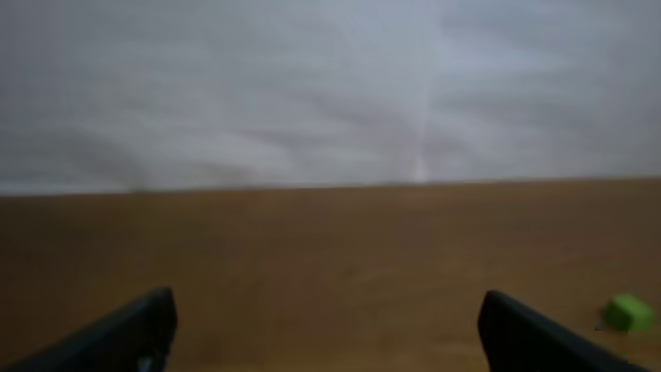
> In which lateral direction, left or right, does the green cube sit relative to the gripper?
Confirmed: right.
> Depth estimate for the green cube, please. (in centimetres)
Its depth is about 35 cm.
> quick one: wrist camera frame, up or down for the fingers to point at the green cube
Looks like down.
